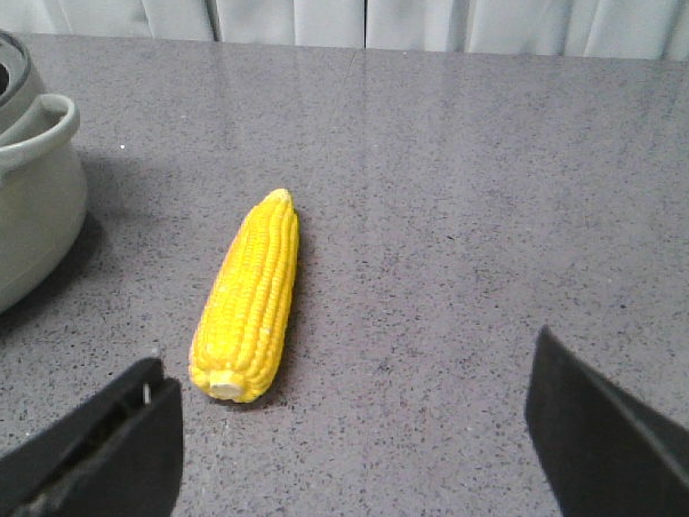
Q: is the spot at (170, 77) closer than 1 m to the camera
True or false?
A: True
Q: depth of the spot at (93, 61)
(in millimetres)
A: 690 mm
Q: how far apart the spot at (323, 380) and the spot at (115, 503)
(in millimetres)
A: 257 mm
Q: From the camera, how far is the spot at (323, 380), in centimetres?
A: 34.2 cm
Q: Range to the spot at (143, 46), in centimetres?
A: 72.1 cm
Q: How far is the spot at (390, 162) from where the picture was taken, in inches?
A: 20.3 in
